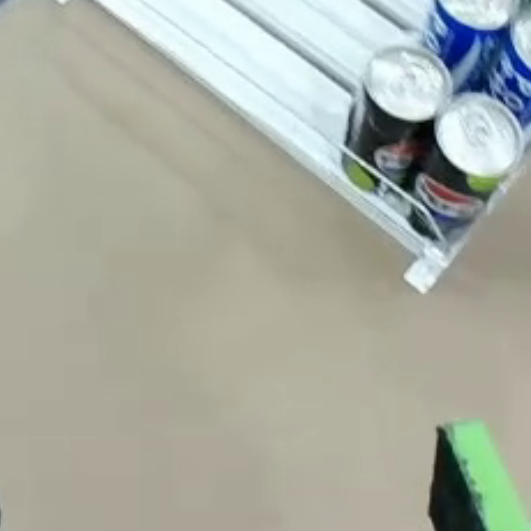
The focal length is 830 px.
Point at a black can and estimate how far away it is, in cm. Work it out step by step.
Pixel: (405, 84)
Edges: (357, 104), (430, 134)
Size in the image = sqrt((430 - 357)^2 + (134 - 104)^2) = 79 px
True size ≈ 4.7 cm
Distance = focal length * true size / size in the image = 830 * 4.7 / 79 = 49.4 cm
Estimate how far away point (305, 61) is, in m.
0.618
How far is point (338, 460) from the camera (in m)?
0.513
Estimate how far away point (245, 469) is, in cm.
51.2
